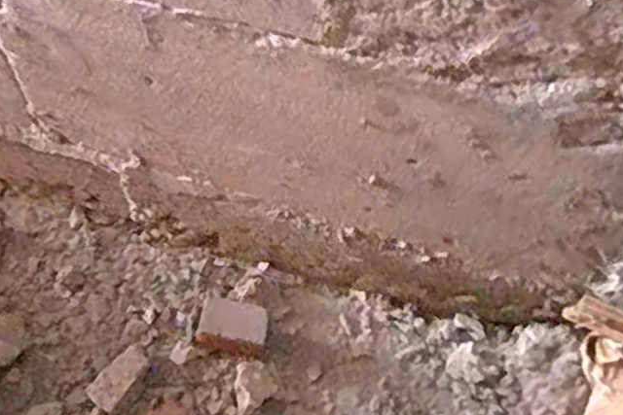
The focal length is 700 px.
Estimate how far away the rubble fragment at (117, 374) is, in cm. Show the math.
Edges: (144, 350), (94, 405)
True span ~ 7.4 cm
Span in the image = sqrt((144 - 94)**2 + (405 - 350)**2) = 74 px
Distance from the camera = focal length * true span / span in the image = 700 * 7.4 / 74 = 70.0 cm
